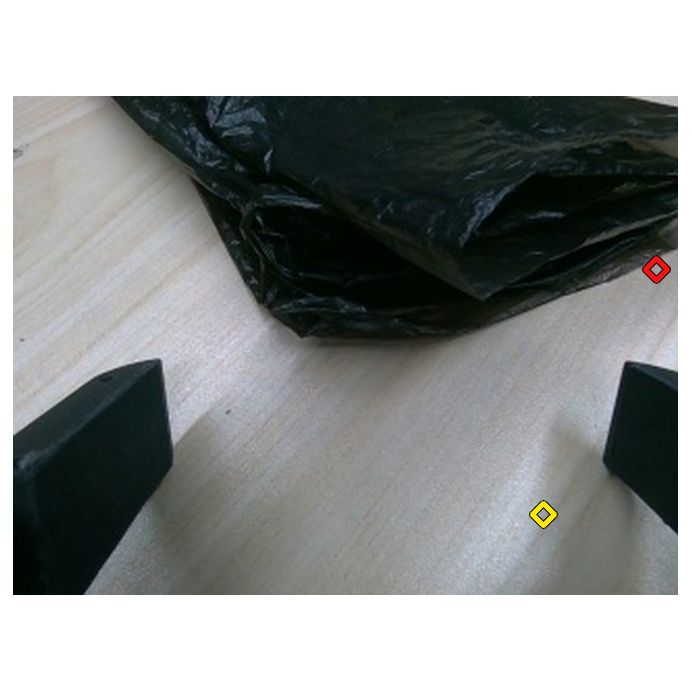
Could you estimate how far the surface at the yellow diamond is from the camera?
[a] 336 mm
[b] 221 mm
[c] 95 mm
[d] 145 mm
[c]

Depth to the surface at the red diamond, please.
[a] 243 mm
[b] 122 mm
[b]

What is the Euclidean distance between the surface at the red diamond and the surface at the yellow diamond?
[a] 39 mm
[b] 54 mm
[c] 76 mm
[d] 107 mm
[c]

